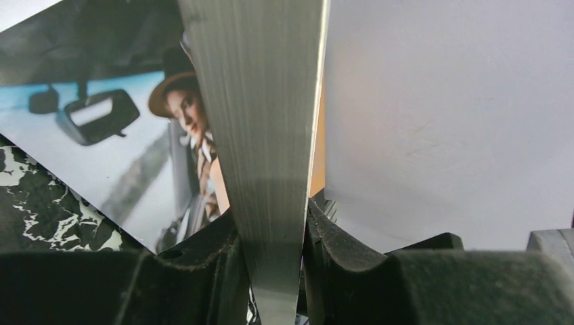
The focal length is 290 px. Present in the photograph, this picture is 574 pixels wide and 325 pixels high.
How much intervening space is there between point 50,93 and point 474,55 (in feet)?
2.023

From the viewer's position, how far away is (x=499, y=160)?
0.562 m

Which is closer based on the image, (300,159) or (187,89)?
(300,159)

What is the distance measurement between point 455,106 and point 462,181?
0.158 metres

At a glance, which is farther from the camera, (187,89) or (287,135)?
(187,89)

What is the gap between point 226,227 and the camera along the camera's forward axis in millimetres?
97

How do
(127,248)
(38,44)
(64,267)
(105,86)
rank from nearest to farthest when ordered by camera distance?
(64,267) < (38,44) < (105,86) < (127,248)

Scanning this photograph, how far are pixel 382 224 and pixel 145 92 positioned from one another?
2.108ft

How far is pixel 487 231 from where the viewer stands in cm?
62.4

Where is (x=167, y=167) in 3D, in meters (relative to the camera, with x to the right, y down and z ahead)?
(-0.100, 0.002, 0.255)

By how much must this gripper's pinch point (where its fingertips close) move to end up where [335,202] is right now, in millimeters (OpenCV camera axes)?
(141, 77, 607)

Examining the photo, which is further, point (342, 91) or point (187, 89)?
point (342, 91)

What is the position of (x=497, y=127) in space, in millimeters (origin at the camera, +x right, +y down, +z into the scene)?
(407, -71, 544)

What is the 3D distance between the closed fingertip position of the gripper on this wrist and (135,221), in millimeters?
141

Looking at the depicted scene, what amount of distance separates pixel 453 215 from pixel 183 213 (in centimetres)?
60.0

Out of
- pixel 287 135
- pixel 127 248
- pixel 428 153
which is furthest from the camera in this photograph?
pixel 428 153

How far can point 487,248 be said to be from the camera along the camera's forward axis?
63.8 centimetres

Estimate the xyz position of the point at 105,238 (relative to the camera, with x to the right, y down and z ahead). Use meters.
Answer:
(-0.128, 0.053, 0.212)

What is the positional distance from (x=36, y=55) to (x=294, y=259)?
0.184 meters

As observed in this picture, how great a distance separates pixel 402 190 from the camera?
66.8 centimetres

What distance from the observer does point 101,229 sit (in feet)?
0.684

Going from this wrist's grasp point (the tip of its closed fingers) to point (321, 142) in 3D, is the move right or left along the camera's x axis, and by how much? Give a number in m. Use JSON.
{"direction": "right", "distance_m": 0.089}

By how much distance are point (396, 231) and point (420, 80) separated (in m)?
0.360

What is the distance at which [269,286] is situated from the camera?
120 mm

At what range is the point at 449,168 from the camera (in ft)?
1.989

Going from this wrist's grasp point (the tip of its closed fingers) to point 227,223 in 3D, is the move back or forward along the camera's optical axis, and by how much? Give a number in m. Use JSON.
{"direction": "back", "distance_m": 0.047}

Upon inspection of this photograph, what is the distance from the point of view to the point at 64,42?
177mm
